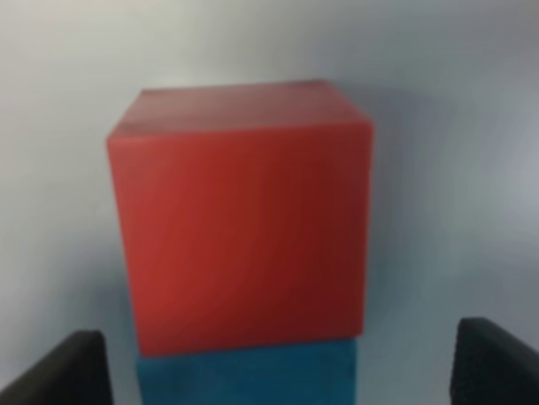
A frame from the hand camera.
- Give a pixel on a blue cube, and its distance along the optical axis in cm.
- (248, 385), 9.9 centimeters
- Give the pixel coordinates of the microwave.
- This image doesn't seem to have a microwave in it.
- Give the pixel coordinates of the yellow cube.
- I can't answer that: there isn't a yellow cube in the photo.
- Tell the distance of the fingers tips to the red cube @ (239, 214). Reply in plain English.
- 4.4 centimeters from the fingertips.
